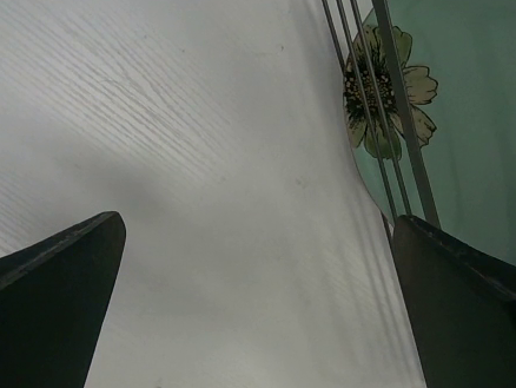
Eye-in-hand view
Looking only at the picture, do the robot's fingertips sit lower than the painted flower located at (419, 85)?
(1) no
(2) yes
(2)
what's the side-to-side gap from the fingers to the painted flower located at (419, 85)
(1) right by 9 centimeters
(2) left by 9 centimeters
(1)
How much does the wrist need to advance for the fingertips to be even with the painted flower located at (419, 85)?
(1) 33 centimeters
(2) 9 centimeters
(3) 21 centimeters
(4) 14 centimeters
(4)
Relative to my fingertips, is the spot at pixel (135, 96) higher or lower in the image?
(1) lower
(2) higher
(2)
